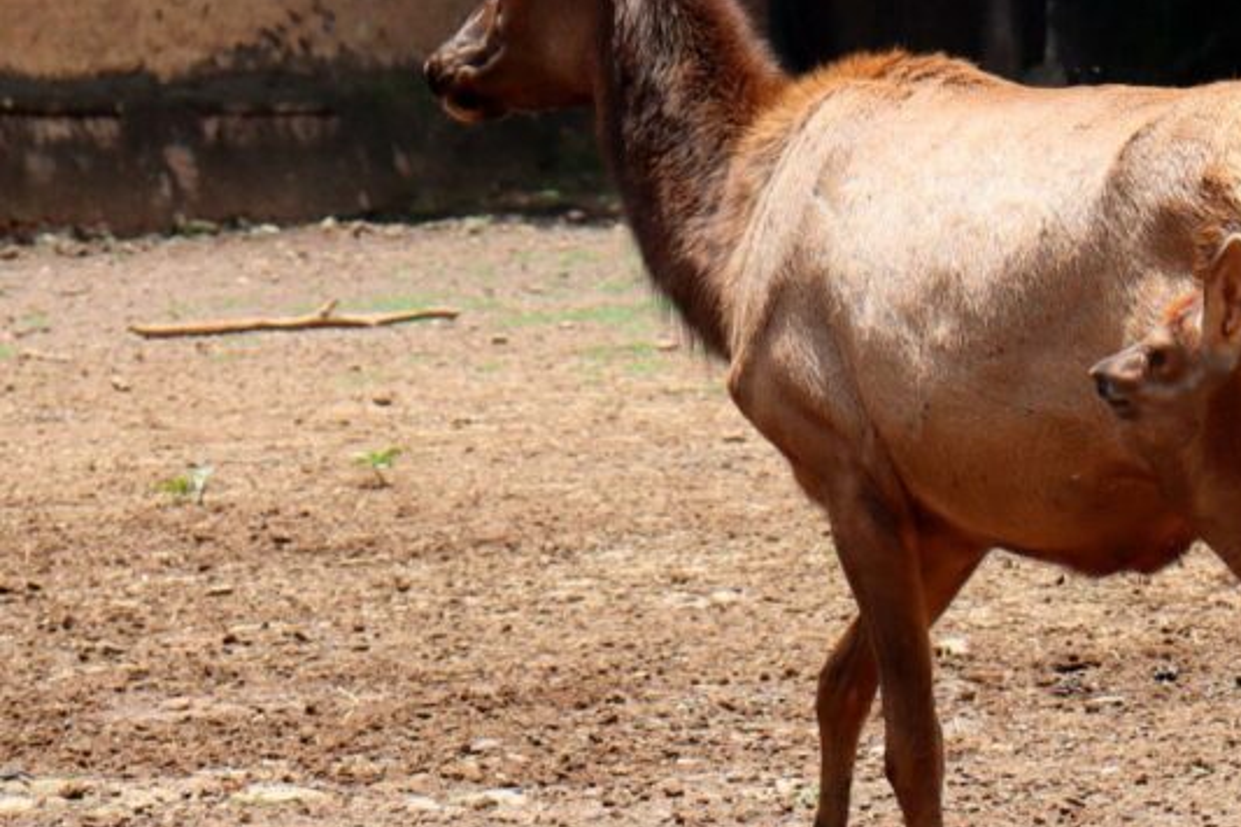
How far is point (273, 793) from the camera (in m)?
14.30
